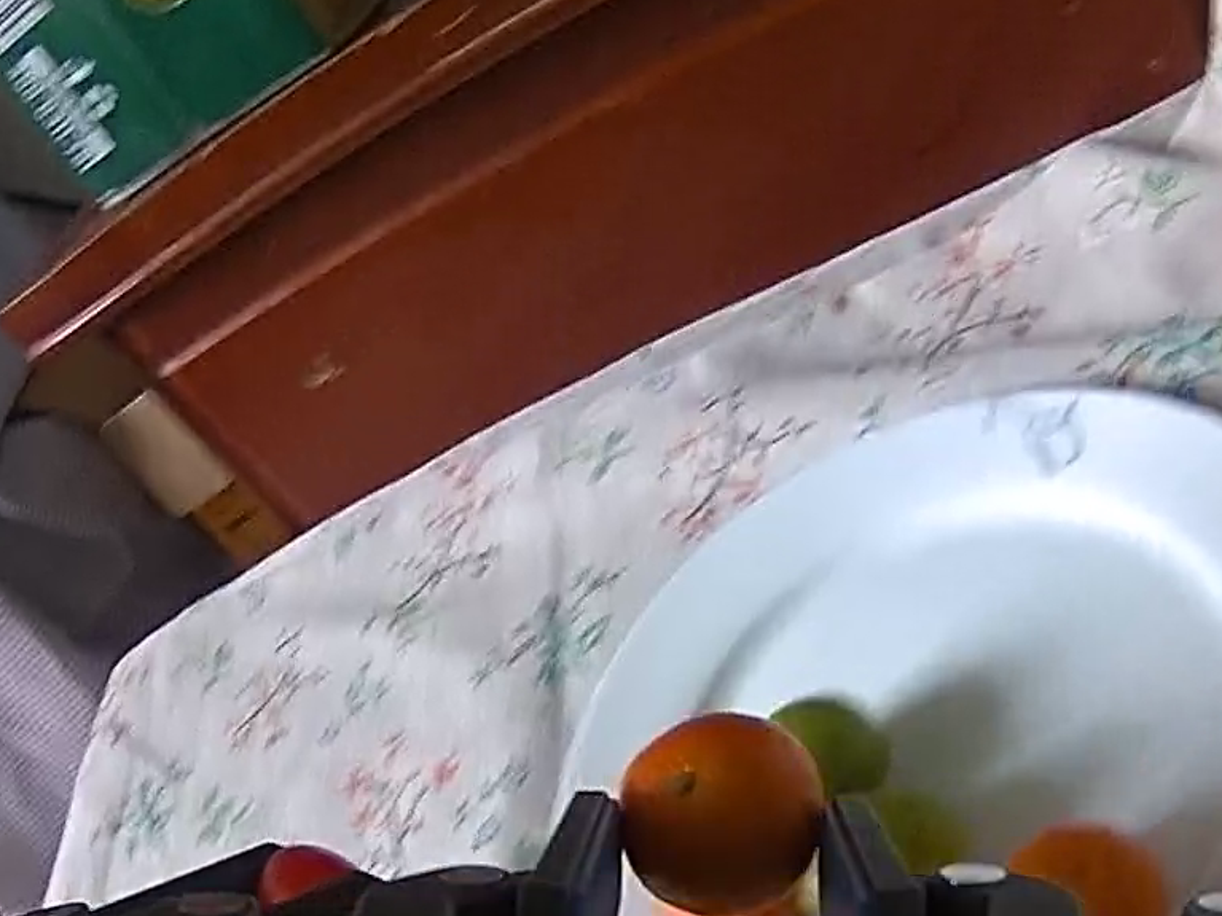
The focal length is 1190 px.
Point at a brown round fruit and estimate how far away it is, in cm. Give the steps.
Pixel: (724, 798)
Opposite edges: (712, 714), (734, 915)
Apparent span = sqrt((734 - 712)**2 + (915 - 714)**2) = 202 px
True span ~ 2.5 cm
Distance from the camera = focal length * true span / apparent span = 1190 * 2.5 / 202 = 14.7 cm
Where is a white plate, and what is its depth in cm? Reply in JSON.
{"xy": [1095, 604], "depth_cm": 27.0}
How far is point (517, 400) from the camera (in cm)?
44.1
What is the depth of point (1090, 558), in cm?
27.9
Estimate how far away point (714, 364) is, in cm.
40.5
